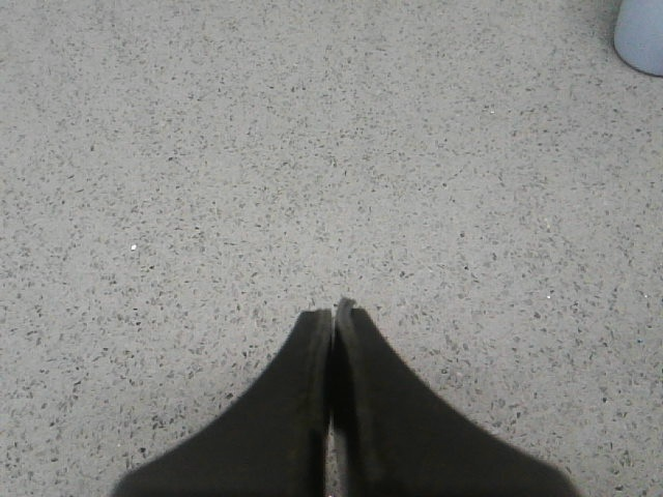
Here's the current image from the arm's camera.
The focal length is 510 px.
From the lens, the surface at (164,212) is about 0.283 m away.
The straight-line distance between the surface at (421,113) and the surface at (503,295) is 0.125 m.
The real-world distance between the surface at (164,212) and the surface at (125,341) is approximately 0.073 m.
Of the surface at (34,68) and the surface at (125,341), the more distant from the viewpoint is the surface at (34,68).
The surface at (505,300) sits 0.257 m from the camera.
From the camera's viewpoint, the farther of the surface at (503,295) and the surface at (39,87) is the surface at (39,87).
